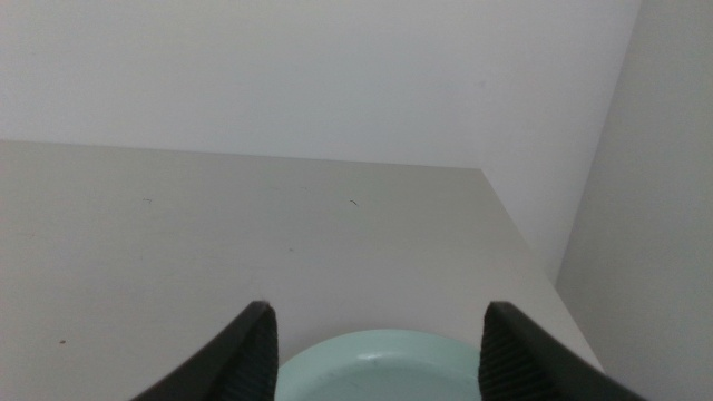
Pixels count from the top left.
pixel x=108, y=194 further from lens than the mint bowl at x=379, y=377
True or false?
True
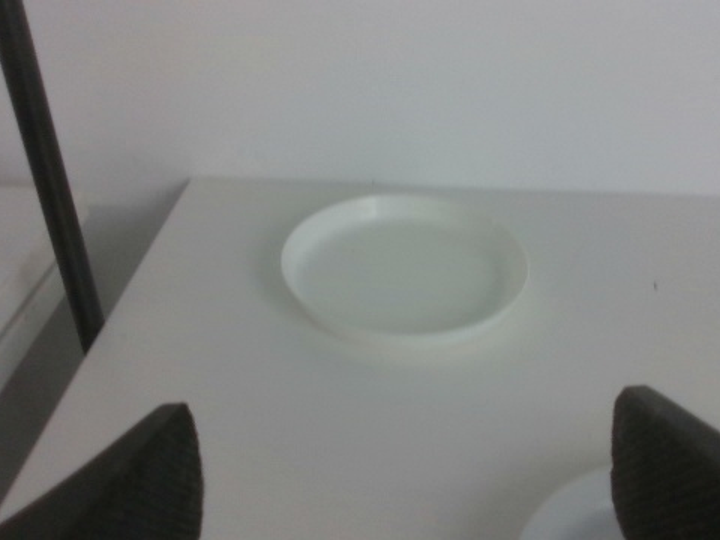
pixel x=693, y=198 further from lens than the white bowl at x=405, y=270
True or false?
True
